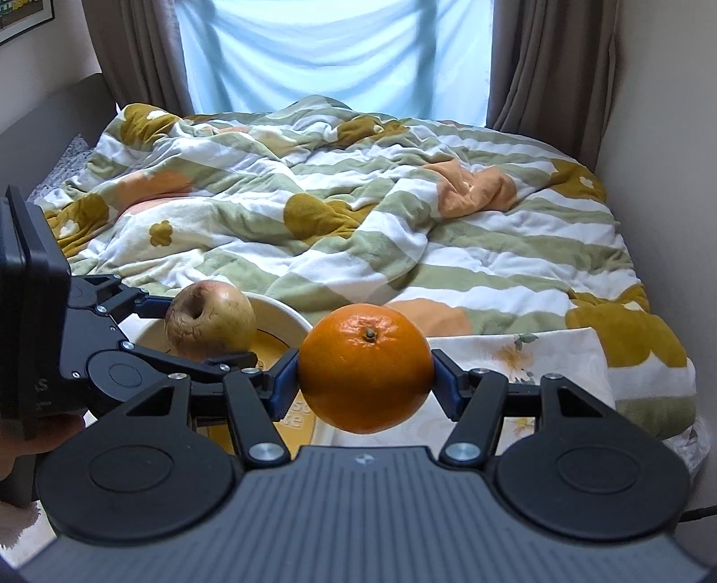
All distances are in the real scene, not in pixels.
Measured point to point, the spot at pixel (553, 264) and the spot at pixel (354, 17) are 112.1 centimeters apart.
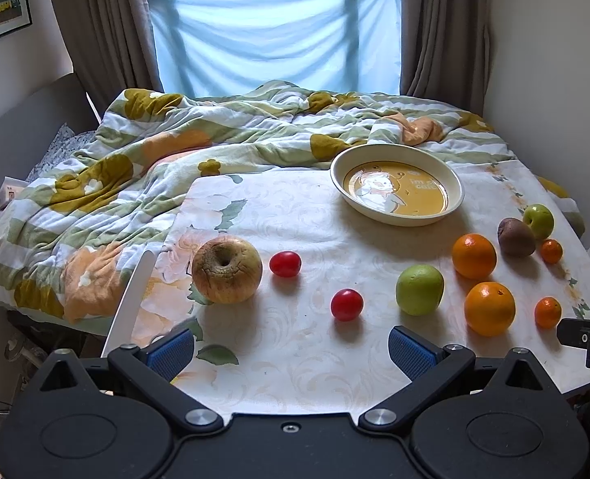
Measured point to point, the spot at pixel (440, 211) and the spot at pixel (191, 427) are 41.3 centimeters apart.
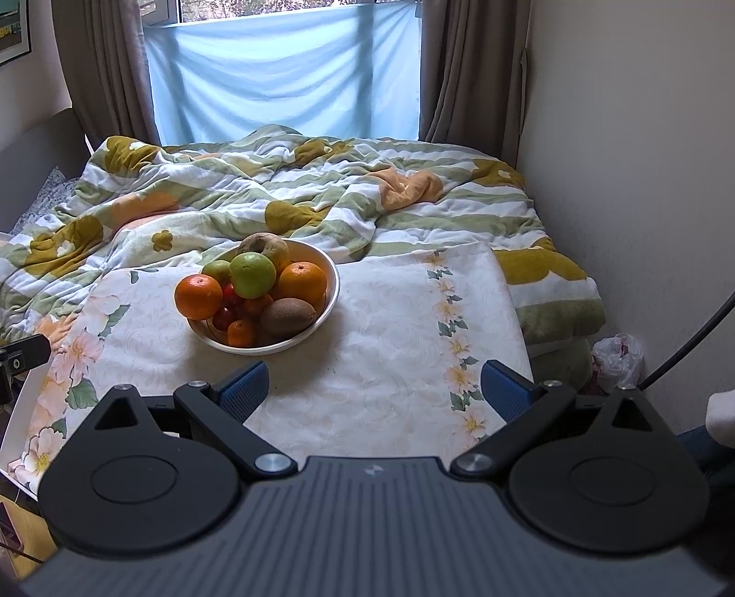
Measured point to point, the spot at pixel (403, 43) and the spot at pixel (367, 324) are 137.9 centimeters apart.
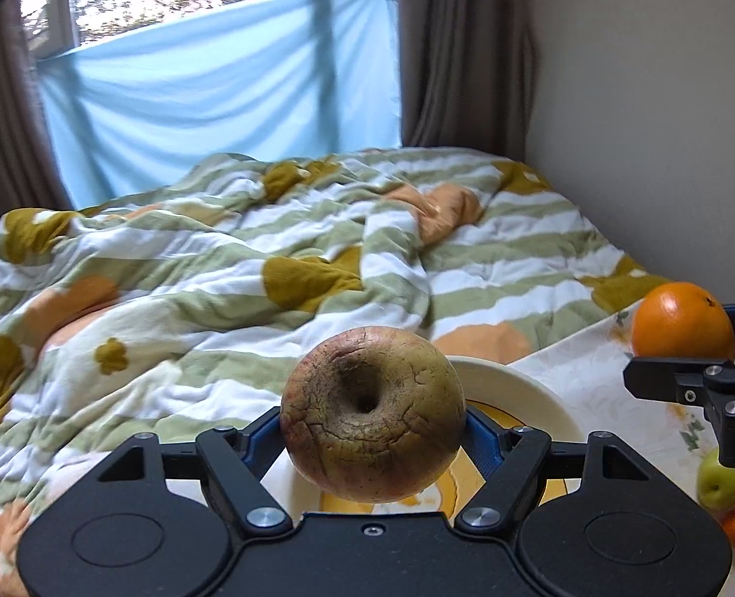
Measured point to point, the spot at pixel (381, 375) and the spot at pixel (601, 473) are 7.5 centimeters apart.
